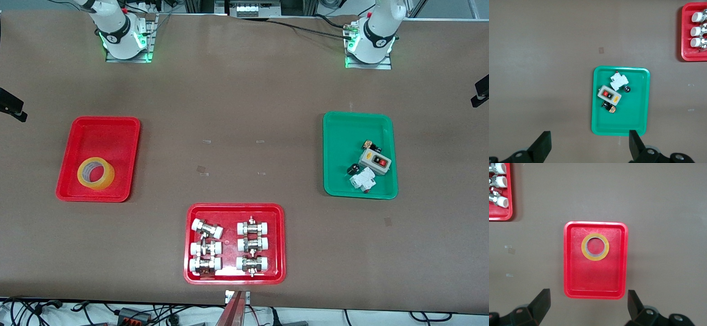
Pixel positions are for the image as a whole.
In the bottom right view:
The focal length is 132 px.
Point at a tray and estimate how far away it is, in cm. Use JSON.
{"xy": [574, 275], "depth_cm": 59.1}
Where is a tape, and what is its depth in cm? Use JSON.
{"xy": [595, 247], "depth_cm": 57.8}
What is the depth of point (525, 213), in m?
0.569
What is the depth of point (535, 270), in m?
0.593
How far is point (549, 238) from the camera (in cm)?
57.8
